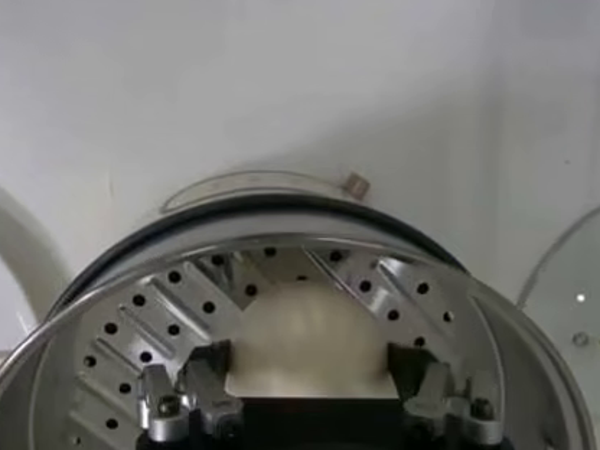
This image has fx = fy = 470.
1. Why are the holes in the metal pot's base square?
They aren't square; they're round.
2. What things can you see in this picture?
A metal pot with a perforated base, a pale rounded item between the gripper's fingers, and parts of other round objects on a white surface.
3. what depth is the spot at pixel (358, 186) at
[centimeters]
40.1
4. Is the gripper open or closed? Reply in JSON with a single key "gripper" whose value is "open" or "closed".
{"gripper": "open"}
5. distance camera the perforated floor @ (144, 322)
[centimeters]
25.1
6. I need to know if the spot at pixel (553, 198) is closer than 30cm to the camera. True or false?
False.
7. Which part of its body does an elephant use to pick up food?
An elephant picks up food with its trunk.
